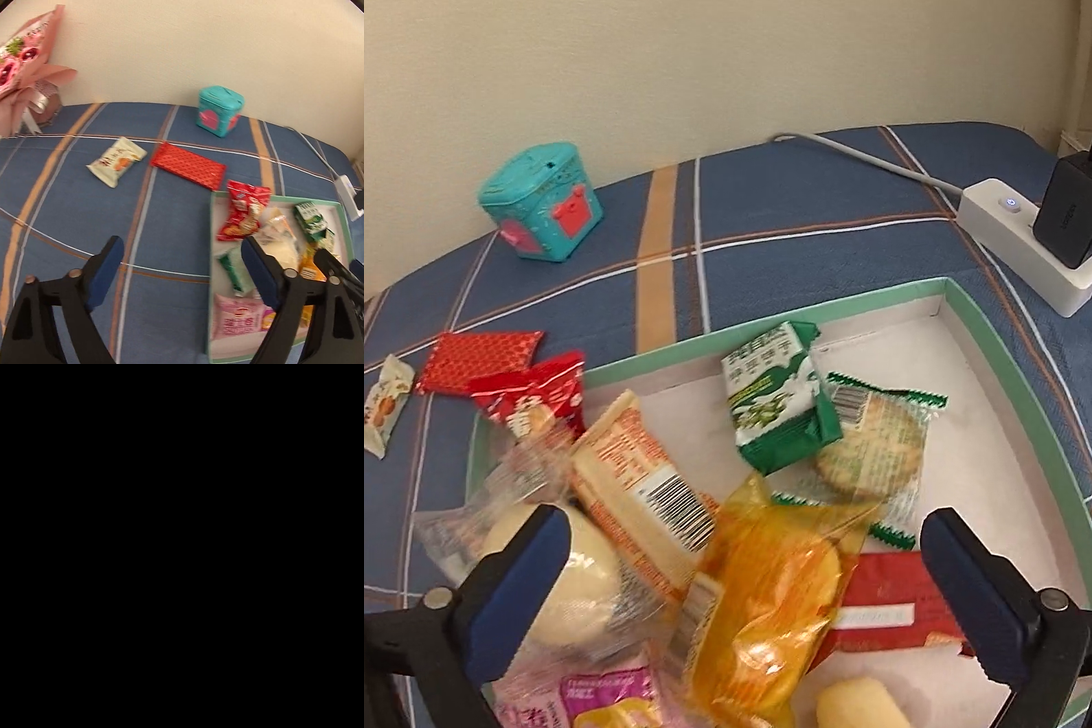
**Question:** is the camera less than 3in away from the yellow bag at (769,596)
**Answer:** No

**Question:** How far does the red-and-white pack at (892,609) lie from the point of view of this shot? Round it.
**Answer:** 5in

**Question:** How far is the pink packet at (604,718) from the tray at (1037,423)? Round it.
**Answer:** 9in

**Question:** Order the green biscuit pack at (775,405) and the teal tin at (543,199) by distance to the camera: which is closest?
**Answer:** The green biscuit pack

